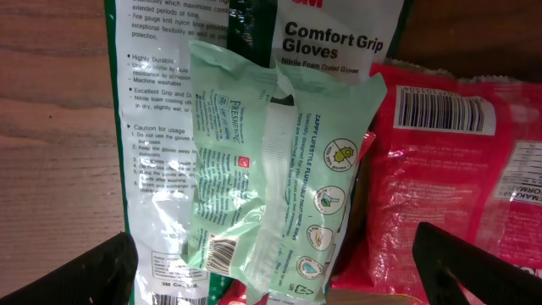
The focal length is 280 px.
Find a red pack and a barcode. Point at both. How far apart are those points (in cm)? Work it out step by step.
Red pack: pixel (456, 166), depth ≈ 12.8 cm
Barcode: pixel (435, 110), depth ≈ 12.7 cm
Offset in the image plane ≈ 2.8 cm
Depth offset = 12.8 − 12.7 = 0.1 cm
Distance = √(offset in the image plane² + depth offset²) = √(2.8² + 0.1²) = 2.8 cm
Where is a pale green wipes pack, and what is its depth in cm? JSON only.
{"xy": [279, 147], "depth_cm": 11.2}
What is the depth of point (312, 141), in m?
0.106
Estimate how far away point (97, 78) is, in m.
0.137
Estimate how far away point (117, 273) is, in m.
0.083
